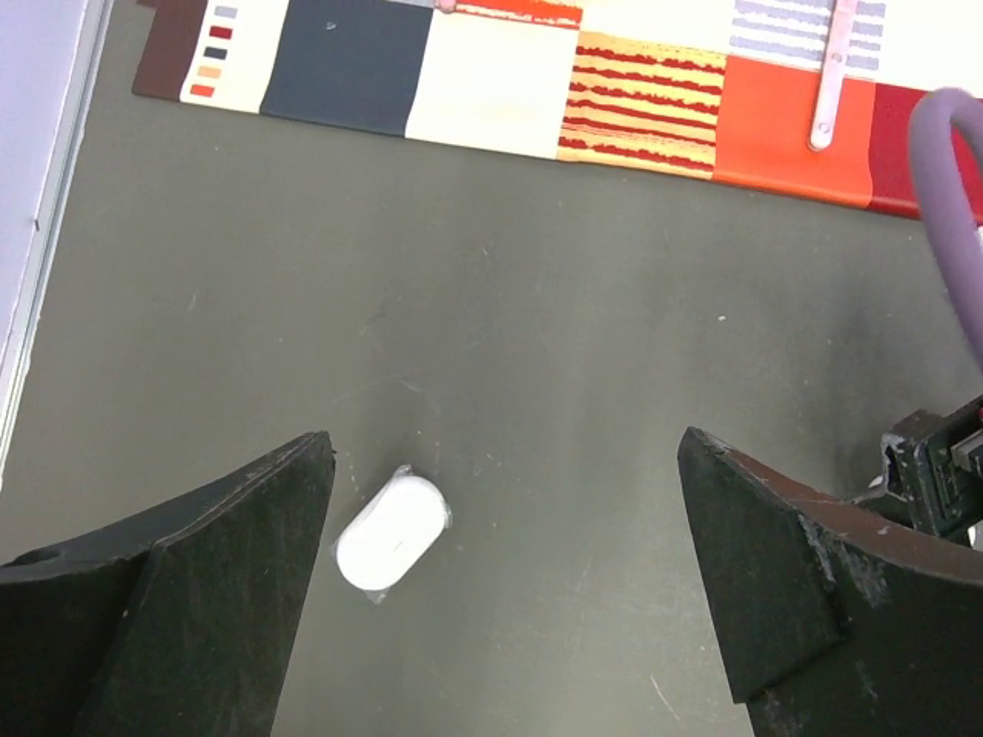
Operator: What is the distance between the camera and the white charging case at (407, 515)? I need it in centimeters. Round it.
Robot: 32 centimeters
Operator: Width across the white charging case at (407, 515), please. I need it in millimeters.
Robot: 38 millimeters
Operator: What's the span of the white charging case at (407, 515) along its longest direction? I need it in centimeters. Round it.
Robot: 6 centimeters
